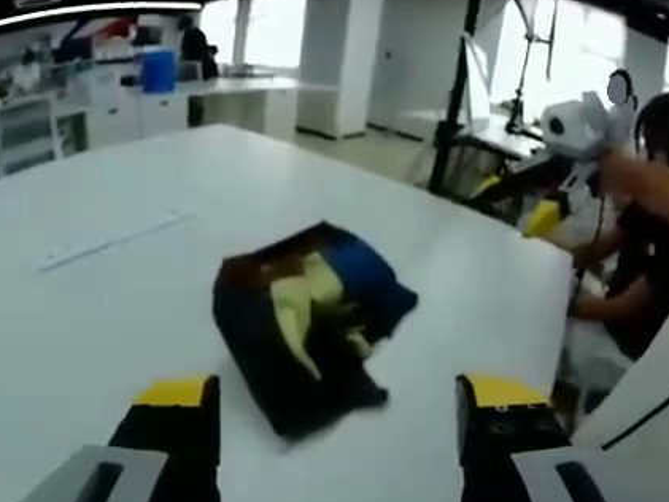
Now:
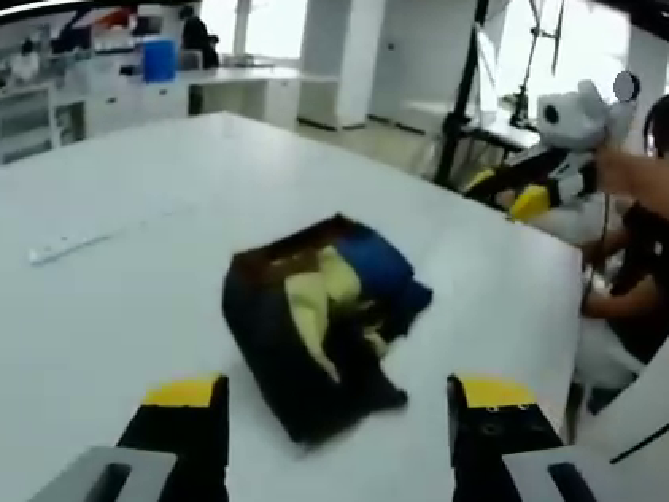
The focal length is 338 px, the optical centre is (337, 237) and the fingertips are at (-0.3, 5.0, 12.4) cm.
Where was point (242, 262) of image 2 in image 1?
[232, 267]
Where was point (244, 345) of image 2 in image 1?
[234, 347]
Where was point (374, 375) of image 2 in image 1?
[356, 374]
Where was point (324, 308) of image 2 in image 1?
[308, 310]
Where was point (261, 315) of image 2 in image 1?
[249, 318]
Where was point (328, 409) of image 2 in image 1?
[311, 406]
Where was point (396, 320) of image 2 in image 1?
[379, 322]
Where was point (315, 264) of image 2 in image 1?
[300, 269]
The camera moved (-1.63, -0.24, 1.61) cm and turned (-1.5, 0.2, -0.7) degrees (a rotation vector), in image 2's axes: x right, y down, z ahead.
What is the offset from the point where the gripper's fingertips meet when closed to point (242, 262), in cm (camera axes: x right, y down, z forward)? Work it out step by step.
Match in image 1: (232, 267)
Lens distortion: too large to triangulate
Depth by eye ≈ 26.3 cm
Right of the camera ≈ -7.6 cm
Down from the camera ≈ 2.0 cm
From the fingertips = (right, down, depth) - fingertips = (-7.6, 2.0, 26.3) - (-0.3, 5.0, 12.4) = (-7.3, -3.0, 13.9) cm
Between the fingers? no
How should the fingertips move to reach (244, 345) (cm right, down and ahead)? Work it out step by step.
Match in image 1: (234, 347)
Lens distortion: too large to triangulate
Depth by eye ≈ 23.1 cm
Right of the camera ≈ -6.7 cm
Down from the camera ≈ 7.9 cm
From the fingertips = (right, down, depth) - fingertips = (-6.7, 7.9, 23.1) - (-0.3, 5.0, 12.4) = (-6.4, 2.9, 10.7) cm
Between the fingers? no
